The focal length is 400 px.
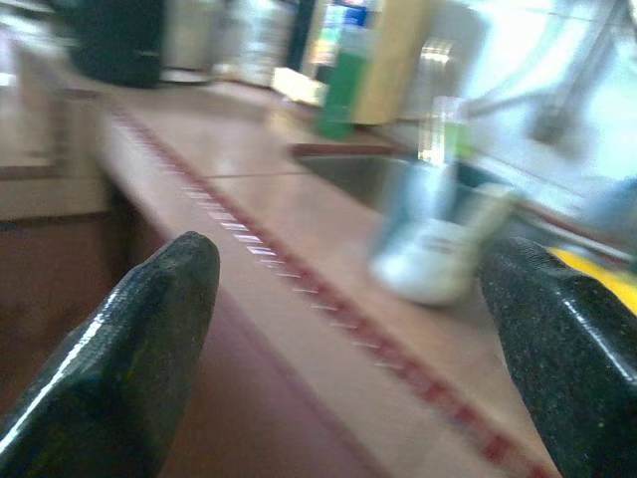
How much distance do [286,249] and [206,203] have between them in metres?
0.09

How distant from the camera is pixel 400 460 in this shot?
0.765ft

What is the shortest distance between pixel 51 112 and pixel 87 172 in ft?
0.29

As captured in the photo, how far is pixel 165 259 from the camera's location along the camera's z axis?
0.08 m

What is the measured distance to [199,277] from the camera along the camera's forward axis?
8.5 cm

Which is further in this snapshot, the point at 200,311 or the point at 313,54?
the point at 313,54

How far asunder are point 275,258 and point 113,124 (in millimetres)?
307

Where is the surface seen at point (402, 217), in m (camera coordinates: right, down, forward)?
(0.056, -0.011, 0.271)

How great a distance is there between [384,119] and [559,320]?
2.509ft

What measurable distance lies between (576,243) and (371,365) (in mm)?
473

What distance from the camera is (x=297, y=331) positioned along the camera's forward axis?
28.0cm

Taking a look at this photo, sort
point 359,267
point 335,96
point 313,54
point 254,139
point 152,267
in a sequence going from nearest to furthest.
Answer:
point 152,267
point 359,267
point 254,139
point 335,96
point 313,54

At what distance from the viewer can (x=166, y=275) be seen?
73 mm

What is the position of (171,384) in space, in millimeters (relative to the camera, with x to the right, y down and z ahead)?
(-26, 26, 69)

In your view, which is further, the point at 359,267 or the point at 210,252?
the point at 359,267

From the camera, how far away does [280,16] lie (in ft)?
2.80

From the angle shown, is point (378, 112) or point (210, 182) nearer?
point (210, 182)

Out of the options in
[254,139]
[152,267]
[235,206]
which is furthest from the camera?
[254,139]

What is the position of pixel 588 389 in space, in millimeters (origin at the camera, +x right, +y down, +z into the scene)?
(43, 25, 63)

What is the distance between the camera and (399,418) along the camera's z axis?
228 millimetres

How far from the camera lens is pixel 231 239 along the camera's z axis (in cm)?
32.3

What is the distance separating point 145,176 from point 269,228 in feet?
0.60

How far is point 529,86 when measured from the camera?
0.66 metres
